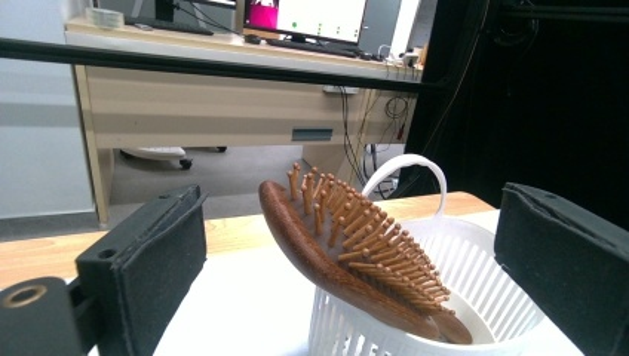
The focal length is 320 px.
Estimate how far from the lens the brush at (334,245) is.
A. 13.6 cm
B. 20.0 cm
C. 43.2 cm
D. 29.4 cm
A. 13.6 cm
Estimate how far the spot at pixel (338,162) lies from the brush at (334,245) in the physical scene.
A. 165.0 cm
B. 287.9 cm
A. 165.0 cm
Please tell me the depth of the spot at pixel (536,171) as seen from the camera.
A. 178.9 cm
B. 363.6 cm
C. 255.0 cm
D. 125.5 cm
D. 125.5 cm
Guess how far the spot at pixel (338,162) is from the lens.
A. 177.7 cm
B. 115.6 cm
A. 177.7 cm
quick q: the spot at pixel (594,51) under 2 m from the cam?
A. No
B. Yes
B. Yes
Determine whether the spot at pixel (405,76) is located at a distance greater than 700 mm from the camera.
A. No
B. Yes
B. Yes
